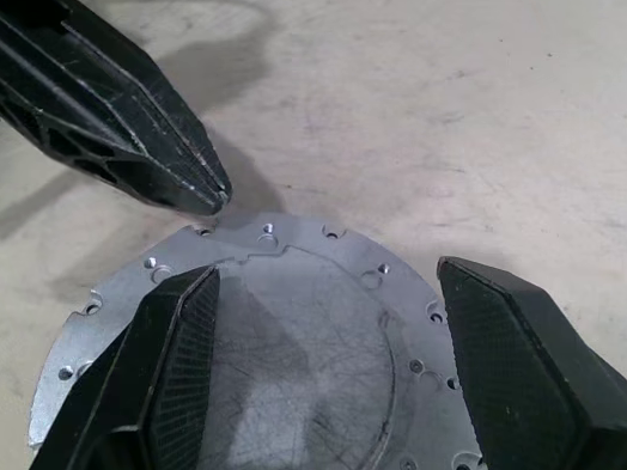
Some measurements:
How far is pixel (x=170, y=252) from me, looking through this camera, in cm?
11.5 cm from the camera.
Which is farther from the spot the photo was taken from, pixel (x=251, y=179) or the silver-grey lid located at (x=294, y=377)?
The more distant is pixel (x=251, y=179).
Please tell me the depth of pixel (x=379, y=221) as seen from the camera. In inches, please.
I'd estimate 6.1 in.
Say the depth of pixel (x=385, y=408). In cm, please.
The camera is 9.6 cm from pixel (x=385, y=408).
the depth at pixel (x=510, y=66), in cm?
The camera is 20.9 cm from pixel (x=510, y=66).
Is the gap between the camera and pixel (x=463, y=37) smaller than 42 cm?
yes
